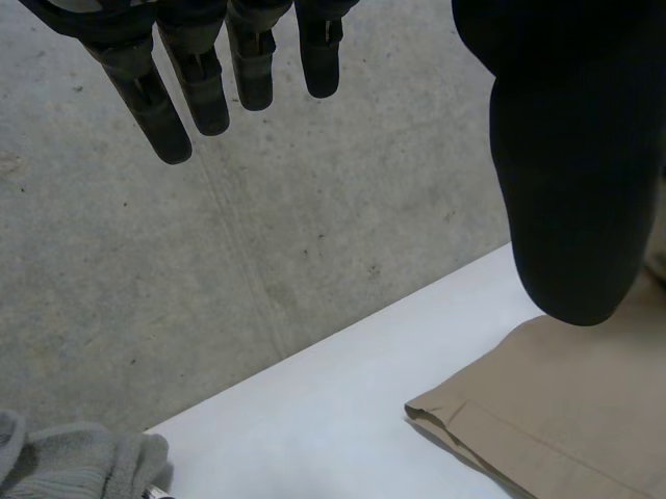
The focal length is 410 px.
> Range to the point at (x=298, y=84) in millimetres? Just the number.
708
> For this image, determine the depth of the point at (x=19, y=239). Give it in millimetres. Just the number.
537
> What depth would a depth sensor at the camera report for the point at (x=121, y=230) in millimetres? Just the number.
588
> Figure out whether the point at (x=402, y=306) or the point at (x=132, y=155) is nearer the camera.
point at (x=132, y=155)
